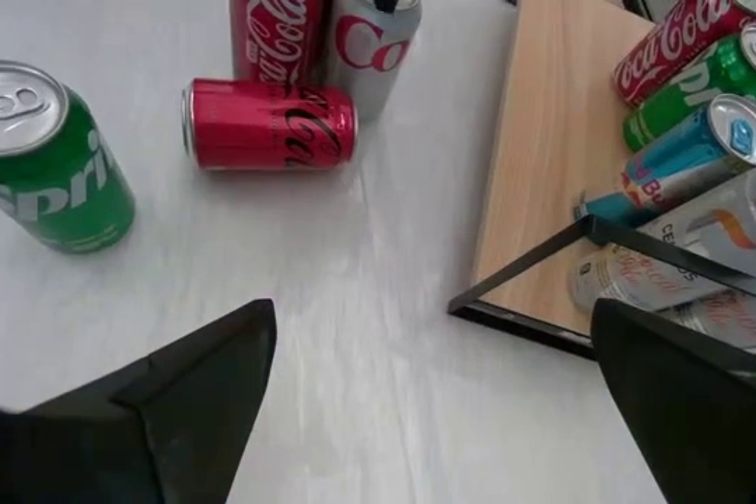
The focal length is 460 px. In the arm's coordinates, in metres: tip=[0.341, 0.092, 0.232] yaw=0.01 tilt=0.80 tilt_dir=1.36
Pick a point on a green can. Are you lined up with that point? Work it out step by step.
Green can: pixel (28, 151)
Going straight down, the gripper lands at: (331, 414)
Offset right in the picture ~ -0.160 m
Offset up in the picture ~ 0.103 m
Picture right, in the arm's axes = (cos(yaw), sin(yaw)) = (cos(0.01), sin(0.01)) = (1.000, 0.010)
Picture up, in the arm's axes = (-sin(yaw), cos(yaw)) = (-0.010, 1.000)
Move = offset right * picture right + offset up * picture up = -0.160 * (1.000, 0.010) + 0.103 * (-0.010, 1.000) = (-0.161, 0.101) m
New position = tip + move = (0.341, 0.092) + (-0.161, 0.101) = (0.180, 0.193) m
Length of the move = sqrt((-0.161)**2 + 0.101**2) = 0.190 m
Lined up (within 0.02 m)? 0.190 >= 0.02, so no
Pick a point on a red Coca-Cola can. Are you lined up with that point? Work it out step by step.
Red Coca-Cola can: pixel (259, 126)
Going straight down, the gripper lands at: (331, 414)
Offset right in the picture ~ -0.067 m
Offset up in the picture ~ 0.185 m
Picture right, in the arm's axes = (cos(yaw), sin(yaw)) = (cos(0.01), sin(0.01)) = (1.000, 0.010)
Picture up, in the arm's axes = (-sin(yaw), cos(yaw)) = (-0.010, 1.000)
Move = offset right * picture right + offset up * picture up = -0.067 * (1.000, 0.010) + 0.185 * (-0.010, 1.000) = (-0.069, 0.184) m
New position = tip + move = (0.341, 0.092) + (-0.069, 0.184) = (0.272, 0.276) m
Length of the move = sqrt((-0.069)**2 + 0.184**2) = 0.197 m
Lined up (within 0.02 m)? 0.197 >= 0.02, so no
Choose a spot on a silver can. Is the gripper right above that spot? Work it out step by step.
Silver can: pixel (371, 32)
Going straight down, the gripper lands at: (331, 414)
Offset right in the picture ~ 0.003 m
Offset up in the picture ~ 0.244 m
Picture right, in the arm's axes = (cos(yaw), sin(yaw)) = (cos(0.01), sin(0.01)) = (1.000, 0.010)
Picture up, in the arm's axes = (-sin(yaw), cos(yaw)) = (-0.010, 1.000)
Move = offset right * picture right + offset up * picture up = 0.003 * (1.000, 0.010) + 0.244 * (-0.010, 1.000) = (0.001, 0.244) m
New position = tip + move = (0.341, 0.092) + (0.001, 0.244) = (0.342, 0.336) m
Length of the move = sqrt(0.001**2 + 0.244**2) = 0.244 m
Lined up (within 0.02 m)? 0.244 >= 0.02, so no
